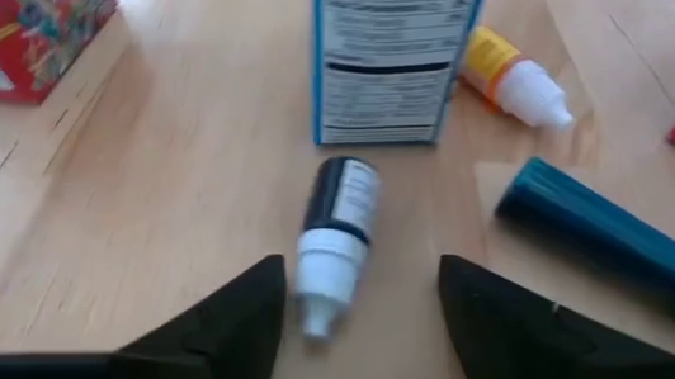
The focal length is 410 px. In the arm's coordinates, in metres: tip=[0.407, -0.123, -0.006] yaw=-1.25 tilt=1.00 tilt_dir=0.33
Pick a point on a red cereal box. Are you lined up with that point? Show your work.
Red cereal box: at (9, 24)
Going straight down, the gripper lands at: (364, 276)
Error right in the picture ≈ -0.113 m
Error up in the picture ≈ 0.075 m
Picture right, in the arm's axes = (cos(yaw), sin(yaw)) = (cos(-1.25), sin(-1.25)) = (0.315, -0.949)
Picture up, in the arm's axes = (-sin(yaw), cos(yaw)) = (0.949, 0.315)
Move = error right × picture right + error up × picture up = -0.113 × (0.315, -0.949) + 0.075 × (0.949, 0.315) = (0.036, 0.131) m
Target = tip + move = (0.407, -0.123) + (0.036, 0.131) = (0.443, 0.008) m
Distance to move = √(0.036² + 0.131²) = 0.136 m
Lined up (within 0.02 m)? 0.136 ≥ 0.02, so no
